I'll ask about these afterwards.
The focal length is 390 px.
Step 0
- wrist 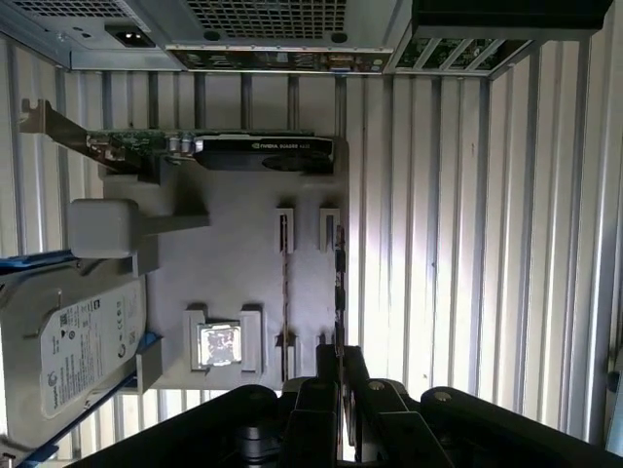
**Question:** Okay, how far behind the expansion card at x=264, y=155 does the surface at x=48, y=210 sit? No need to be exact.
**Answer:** 0.08 m

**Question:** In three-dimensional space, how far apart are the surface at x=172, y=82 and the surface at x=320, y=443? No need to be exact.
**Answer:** 0.31 m

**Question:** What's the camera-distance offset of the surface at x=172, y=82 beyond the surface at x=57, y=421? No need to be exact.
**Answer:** 0.10 m

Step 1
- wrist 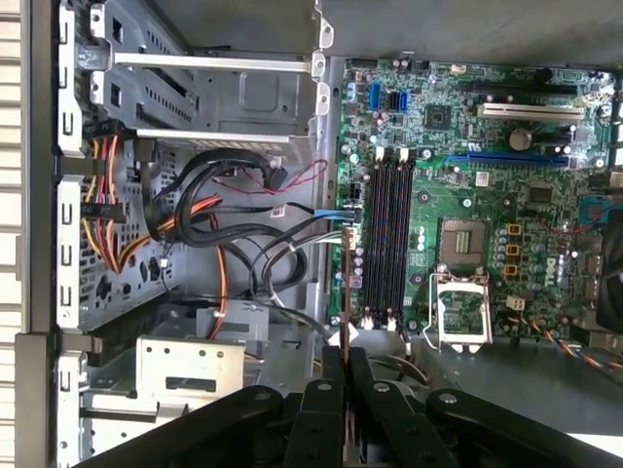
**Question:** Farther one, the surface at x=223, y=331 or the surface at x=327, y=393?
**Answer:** the surface at x=223, y=331

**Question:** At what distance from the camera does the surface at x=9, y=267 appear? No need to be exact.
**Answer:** 0.37 m

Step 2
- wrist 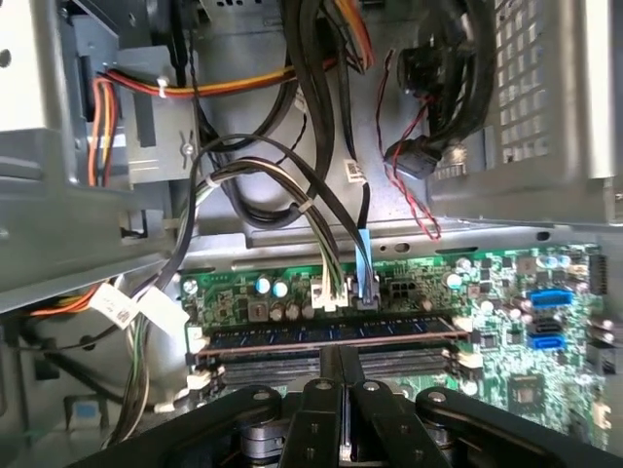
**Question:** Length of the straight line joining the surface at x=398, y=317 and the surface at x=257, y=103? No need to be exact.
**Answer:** 0.15 m

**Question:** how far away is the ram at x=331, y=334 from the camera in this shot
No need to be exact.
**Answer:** 0.20 m

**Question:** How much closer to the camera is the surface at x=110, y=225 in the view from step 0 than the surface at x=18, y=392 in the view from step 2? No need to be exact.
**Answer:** 0.05 m

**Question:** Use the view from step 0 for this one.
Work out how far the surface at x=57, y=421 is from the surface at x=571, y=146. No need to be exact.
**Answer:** 0.42 m

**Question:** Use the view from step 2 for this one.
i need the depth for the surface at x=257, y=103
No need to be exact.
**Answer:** 0.23 m

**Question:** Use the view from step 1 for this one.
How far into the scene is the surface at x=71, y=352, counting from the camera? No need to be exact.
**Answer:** 0.21 m

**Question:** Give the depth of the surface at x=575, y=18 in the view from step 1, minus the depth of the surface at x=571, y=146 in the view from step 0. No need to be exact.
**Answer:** -0.06 m

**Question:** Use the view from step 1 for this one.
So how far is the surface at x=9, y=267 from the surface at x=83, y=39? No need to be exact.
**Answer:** 0.28 m

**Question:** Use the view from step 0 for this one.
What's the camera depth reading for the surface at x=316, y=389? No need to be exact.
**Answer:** 0.12 m

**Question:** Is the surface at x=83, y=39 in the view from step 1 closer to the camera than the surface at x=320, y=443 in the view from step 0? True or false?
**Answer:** false

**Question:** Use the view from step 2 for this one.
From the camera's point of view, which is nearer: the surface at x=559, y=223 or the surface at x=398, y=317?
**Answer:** the surface at x=559, y=223

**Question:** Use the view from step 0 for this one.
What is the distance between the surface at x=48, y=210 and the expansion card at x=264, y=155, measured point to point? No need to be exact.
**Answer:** 0.21 m

